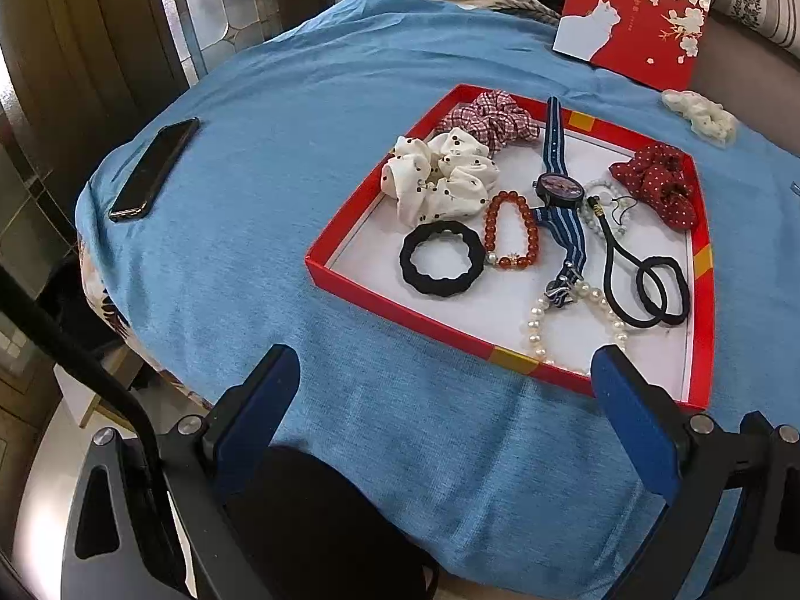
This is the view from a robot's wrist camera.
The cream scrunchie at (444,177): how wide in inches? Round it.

3

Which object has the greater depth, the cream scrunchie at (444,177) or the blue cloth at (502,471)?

cream scrunchie

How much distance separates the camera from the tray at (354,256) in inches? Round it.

9

